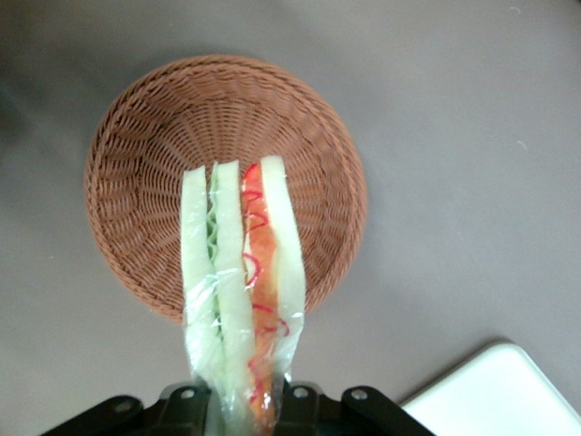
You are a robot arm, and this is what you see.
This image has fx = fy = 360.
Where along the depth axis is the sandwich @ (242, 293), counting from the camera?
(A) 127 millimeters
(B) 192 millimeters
A
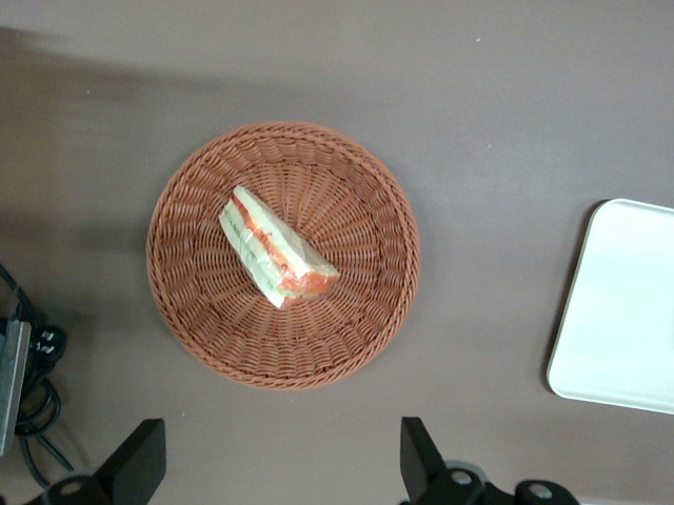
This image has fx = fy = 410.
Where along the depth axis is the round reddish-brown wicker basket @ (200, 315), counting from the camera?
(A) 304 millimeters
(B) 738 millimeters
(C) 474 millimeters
C
